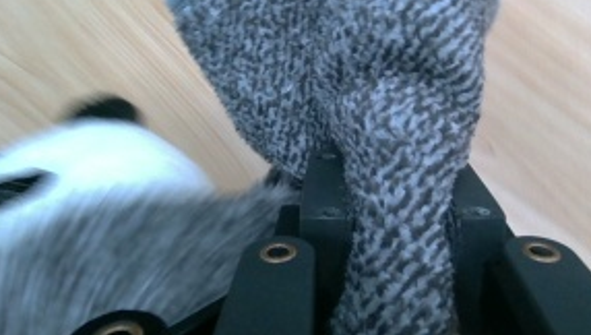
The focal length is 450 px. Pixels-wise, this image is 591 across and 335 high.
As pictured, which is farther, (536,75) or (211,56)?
(536,75)

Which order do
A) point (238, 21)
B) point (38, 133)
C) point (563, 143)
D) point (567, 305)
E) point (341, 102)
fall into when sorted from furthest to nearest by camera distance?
point (38, 133) > point (563, 143) > point (238, 21) > point (341, 102) > point (567, 305)

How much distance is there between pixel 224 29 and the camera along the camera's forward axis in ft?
0.36

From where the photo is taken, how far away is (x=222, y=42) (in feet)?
0.37

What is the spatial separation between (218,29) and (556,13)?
0.797 ft

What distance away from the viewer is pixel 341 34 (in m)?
0.09

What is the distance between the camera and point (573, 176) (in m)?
0.22

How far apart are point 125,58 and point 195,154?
0.09 m

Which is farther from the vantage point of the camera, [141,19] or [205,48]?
[141,19]

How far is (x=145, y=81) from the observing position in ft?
0.98

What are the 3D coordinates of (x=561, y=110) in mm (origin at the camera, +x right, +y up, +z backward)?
(150, 32, -238)

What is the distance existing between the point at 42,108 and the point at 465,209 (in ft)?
0.99

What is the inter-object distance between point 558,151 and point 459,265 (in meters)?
0.20

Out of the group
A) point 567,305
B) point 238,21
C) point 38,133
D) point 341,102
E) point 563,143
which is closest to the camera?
point 567,305

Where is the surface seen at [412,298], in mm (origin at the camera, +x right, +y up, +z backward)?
(19, -21, -72)

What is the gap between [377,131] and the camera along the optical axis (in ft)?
0.27

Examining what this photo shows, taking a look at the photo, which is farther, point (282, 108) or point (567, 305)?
point (282, 108)

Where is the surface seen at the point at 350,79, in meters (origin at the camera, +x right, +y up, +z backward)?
(0.011, 0.017, -0.088)

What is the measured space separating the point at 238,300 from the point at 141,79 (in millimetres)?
264

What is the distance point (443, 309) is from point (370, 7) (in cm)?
5.6

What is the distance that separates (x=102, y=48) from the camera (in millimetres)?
314

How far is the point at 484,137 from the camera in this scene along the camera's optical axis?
0.790 feet

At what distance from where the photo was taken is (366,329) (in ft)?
0.24
